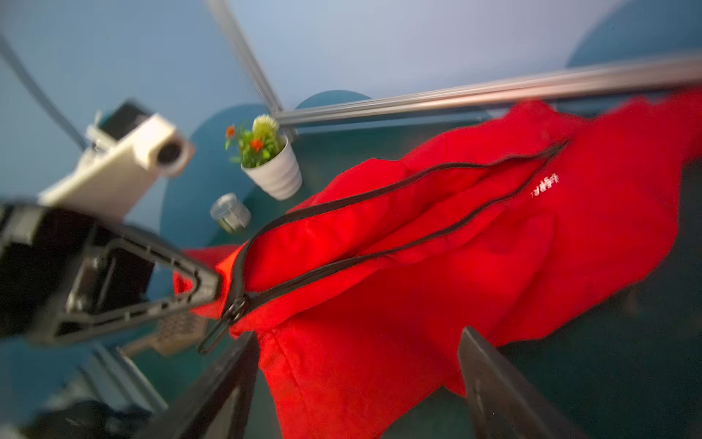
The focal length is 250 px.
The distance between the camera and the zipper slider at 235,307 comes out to 15.9 centimetres.
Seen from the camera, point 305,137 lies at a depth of 87.4 centimetres.
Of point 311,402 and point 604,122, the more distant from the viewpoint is point 604,122.
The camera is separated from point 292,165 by 62.2 centimetres.
